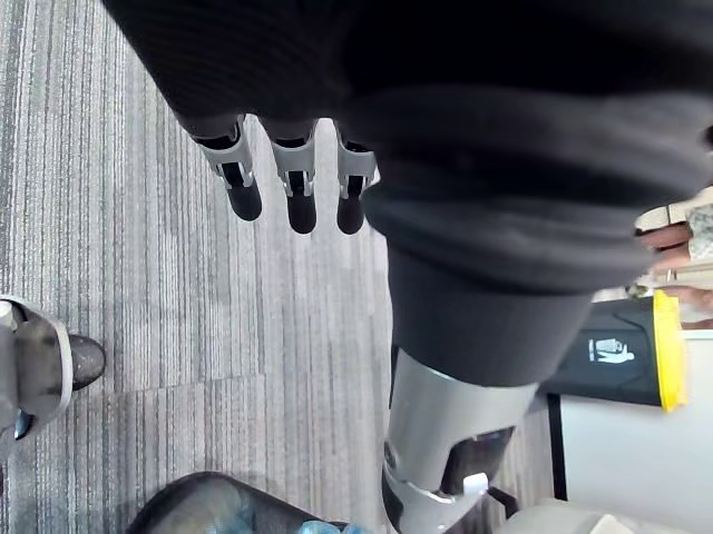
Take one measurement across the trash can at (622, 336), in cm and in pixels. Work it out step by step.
True size ~ 34.7 cm
Edge pixels: (613, 400), (628, 299)
Size in the image = sqrt((628 - 613)**2 + (400 - 299)**2) = 102 px
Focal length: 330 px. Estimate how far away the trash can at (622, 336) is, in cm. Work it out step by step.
Depth = focal length * true size / size in the image = 330 * 34.7 / 102 = 112.3 cm
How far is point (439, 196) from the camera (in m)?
0.056
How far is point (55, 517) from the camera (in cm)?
35.7
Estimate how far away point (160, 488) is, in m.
0.420
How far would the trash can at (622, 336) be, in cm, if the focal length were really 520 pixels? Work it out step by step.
Depth = focal length * true size / size in the image = 520 * 34.7 / 102 = 176.9 cm
